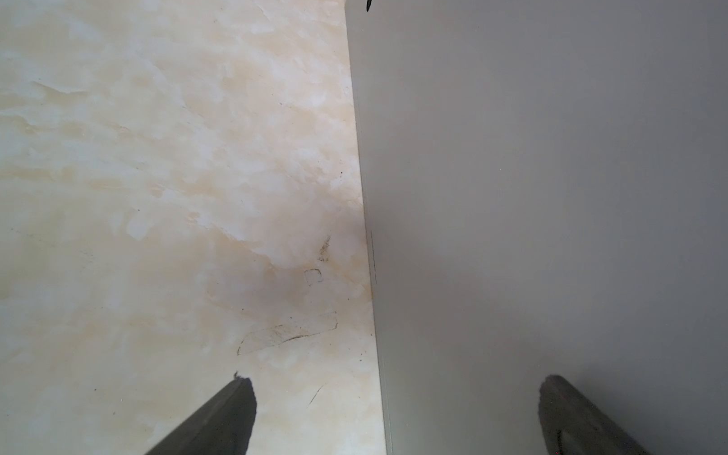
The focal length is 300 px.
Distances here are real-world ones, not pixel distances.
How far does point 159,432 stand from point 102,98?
0.211 metres

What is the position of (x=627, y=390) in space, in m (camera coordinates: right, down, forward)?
(0.071, 0.041, 0.075)

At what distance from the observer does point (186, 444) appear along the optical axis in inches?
2.90

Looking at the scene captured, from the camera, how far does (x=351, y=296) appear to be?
0.247 metres

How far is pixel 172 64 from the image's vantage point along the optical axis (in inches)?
10.20

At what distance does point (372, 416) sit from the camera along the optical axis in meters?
0.224

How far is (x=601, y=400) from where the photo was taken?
0.081 m

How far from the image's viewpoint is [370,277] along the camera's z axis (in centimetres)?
25.7

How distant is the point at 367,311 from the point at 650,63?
217mm

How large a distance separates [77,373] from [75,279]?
0.049 metres

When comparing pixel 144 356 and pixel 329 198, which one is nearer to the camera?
pixel 144 356

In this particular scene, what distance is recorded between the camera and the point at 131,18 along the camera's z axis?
260 mm

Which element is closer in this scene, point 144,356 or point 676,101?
point 676,101

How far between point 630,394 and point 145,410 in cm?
23.1

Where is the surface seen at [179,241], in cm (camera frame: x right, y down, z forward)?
(-12.4, 0.8, 22.0)

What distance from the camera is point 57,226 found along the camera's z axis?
201 millimetres

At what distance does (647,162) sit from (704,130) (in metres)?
0.012

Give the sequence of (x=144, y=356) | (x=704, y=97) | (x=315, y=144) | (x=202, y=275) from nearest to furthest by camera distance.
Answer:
(x=704, y=97) → (x=144, y=356) → (x=202, y=275) → (x=315, y=144)

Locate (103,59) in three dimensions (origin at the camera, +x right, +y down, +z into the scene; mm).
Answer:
(-190, -116, 242)

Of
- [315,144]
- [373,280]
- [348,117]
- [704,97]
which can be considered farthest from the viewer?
[348,117]

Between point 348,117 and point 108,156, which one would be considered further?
point 348,117

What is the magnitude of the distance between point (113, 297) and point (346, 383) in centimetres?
15.6

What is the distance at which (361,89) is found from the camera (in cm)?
29.1
